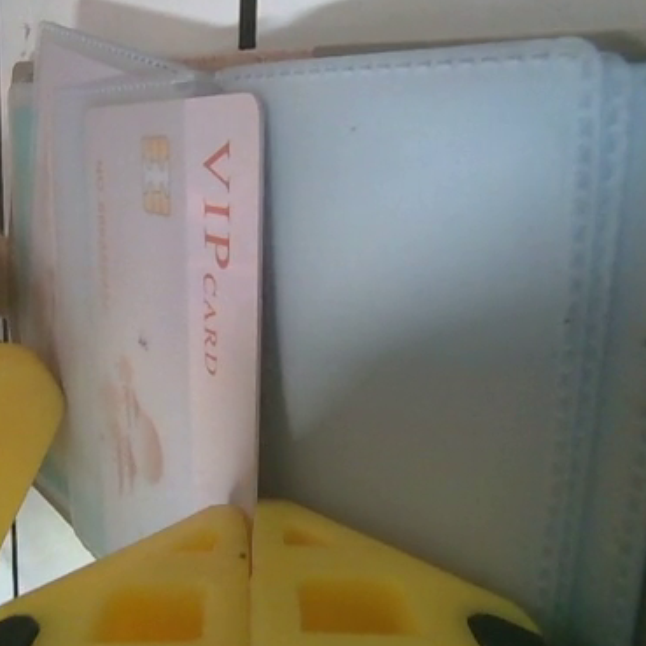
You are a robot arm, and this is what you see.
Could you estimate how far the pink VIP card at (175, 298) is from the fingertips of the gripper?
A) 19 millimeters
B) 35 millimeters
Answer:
B) 35 millimeters
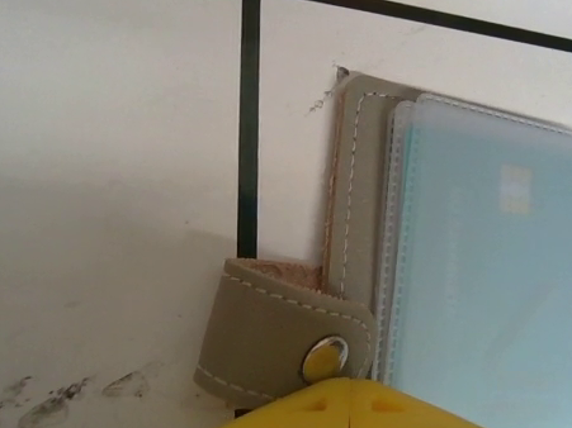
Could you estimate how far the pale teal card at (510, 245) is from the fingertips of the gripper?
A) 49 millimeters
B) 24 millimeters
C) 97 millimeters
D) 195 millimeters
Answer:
A) 49 millimeters
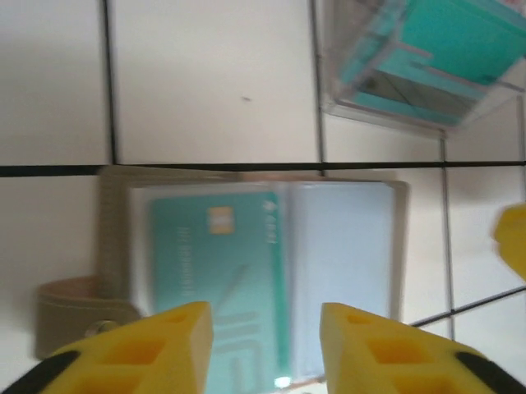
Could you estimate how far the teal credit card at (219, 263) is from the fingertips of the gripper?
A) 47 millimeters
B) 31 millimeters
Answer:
A) 47 millimeters
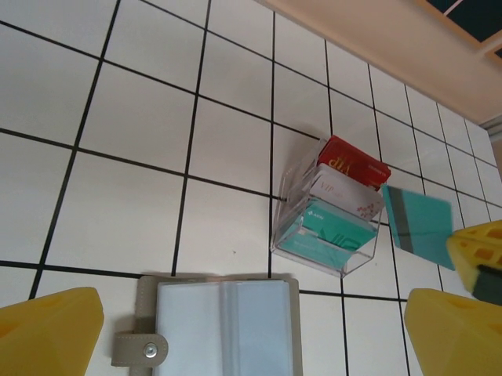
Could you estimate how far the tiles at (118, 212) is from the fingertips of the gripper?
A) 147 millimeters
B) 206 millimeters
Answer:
B) 206 millimeters
